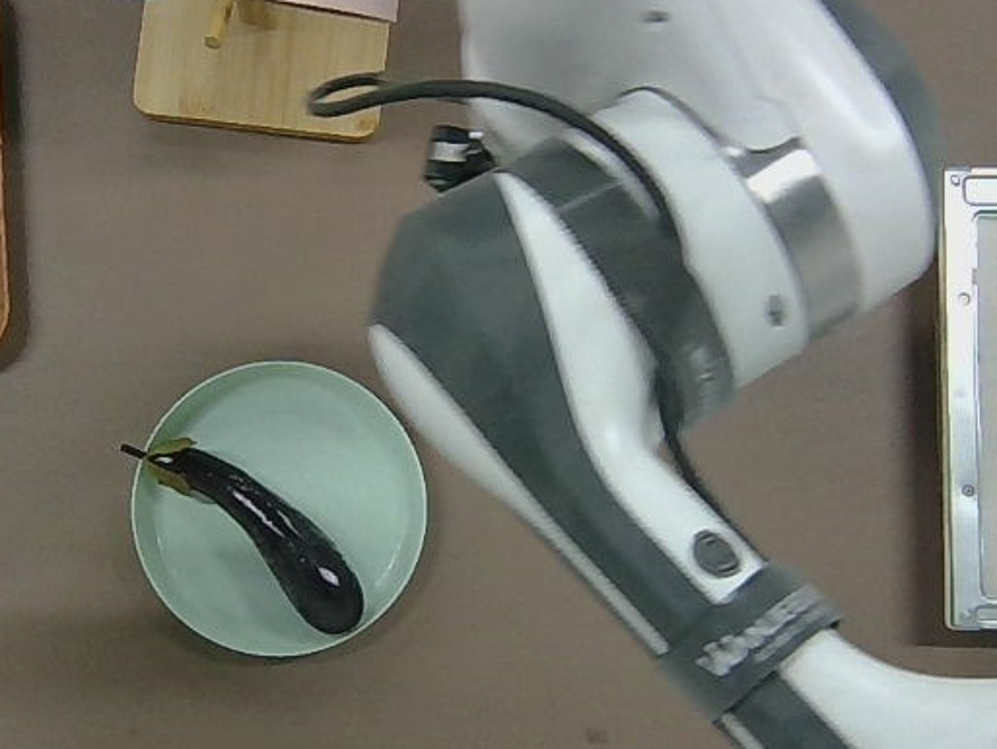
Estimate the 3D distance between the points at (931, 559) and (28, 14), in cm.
68.3
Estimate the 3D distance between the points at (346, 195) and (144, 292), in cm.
14.7
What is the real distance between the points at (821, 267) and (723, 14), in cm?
7.8
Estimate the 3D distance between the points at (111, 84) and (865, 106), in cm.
60.0
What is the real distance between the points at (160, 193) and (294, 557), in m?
0.260
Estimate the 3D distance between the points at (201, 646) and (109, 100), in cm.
36.4
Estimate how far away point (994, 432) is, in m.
0.825
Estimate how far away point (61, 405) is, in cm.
85.3
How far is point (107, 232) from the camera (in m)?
0.867
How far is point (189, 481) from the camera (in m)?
0.821
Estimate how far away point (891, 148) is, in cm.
38.4
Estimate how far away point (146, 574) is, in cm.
84.2
